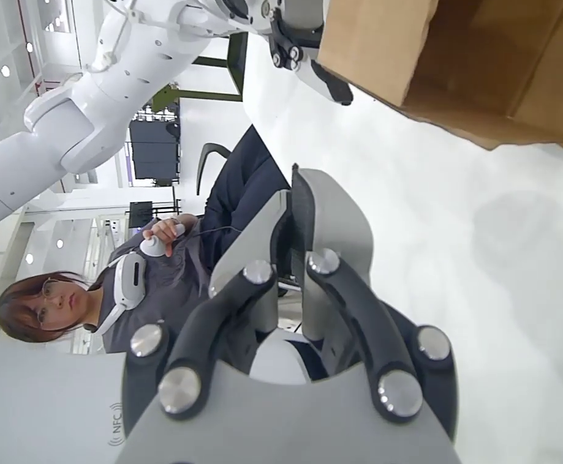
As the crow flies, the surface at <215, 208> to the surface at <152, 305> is 310 mm.
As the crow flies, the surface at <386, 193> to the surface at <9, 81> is 7433 mm.
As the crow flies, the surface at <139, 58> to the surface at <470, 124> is 343 mm.
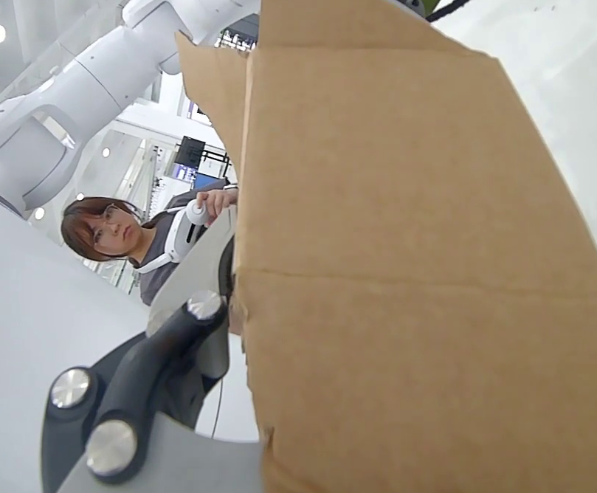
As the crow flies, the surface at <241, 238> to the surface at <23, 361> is 311 mm.
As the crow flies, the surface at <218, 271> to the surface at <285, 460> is 51 mm.
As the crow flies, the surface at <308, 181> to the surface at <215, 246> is 39 mm.
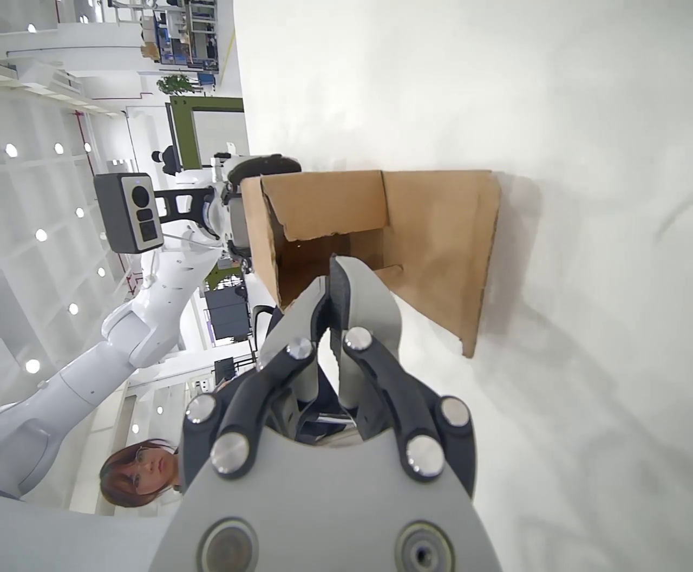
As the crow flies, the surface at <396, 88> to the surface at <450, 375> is 173 mm.
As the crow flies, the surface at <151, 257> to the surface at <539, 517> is 468 mm.
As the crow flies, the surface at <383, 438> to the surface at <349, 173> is 137 mm.
